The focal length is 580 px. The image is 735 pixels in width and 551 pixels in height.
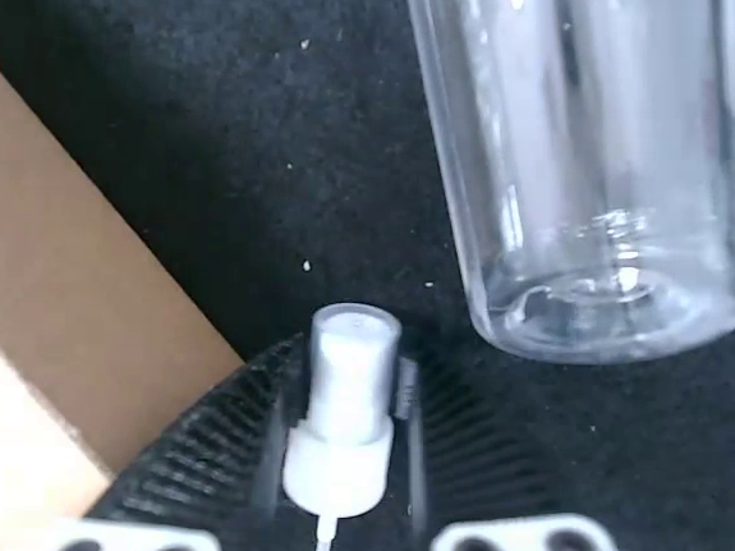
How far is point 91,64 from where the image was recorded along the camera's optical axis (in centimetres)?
12.4

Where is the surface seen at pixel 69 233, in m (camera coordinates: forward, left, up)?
(0.121, 0.062, 0.009)

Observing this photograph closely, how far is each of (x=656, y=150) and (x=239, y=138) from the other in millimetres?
81

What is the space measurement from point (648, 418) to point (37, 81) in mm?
151

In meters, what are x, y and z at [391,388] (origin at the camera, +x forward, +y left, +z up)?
(0.121, -0.005, -0.024)

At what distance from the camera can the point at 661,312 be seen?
0.114 m

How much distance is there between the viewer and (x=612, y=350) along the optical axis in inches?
4.68

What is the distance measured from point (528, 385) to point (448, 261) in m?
0.033

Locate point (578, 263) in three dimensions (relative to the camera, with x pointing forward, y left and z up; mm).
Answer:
(114, -41, 2)

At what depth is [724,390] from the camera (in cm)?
11.7

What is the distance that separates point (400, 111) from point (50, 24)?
0.077 metres

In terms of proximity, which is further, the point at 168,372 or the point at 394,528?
the point at 394,528

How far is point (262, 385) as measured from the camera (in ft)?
0.363

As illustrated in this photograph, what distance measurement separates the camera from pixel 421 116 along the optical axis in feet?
0.369

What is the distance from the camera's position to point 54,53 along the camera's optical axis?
0.410 feet

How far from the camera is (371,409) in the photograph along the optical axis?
0.118 metres

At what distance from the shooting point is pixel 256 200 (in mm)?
127

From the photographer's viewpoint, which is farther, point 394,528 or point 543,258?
point 394,528

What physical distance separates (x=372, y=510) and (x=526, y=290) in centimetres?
7.4
